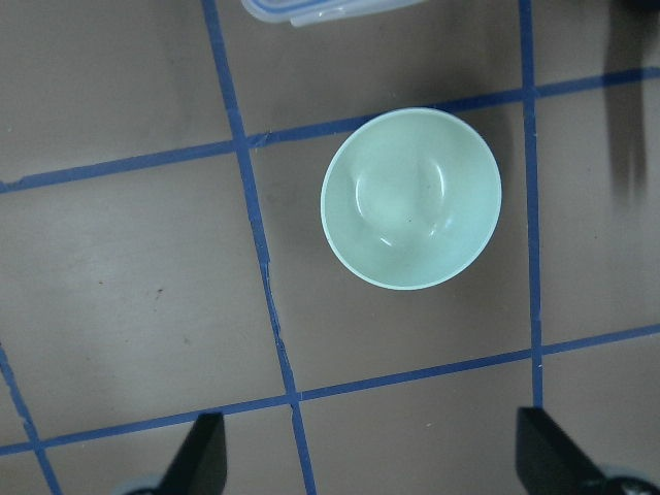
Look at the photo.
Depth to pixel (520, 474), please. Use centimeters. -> 14.3 centimeters
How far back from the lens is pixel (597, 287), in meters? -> 0.445 meters
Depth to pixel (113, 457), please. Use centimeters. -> 46.1 centimeters
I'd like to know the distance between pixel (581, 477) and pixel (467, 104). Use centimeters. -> 32.9 centimeters
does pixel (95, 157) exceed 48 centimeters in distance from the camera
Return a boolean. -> false
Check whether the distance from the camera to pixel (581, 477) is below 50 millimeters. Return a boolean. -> false
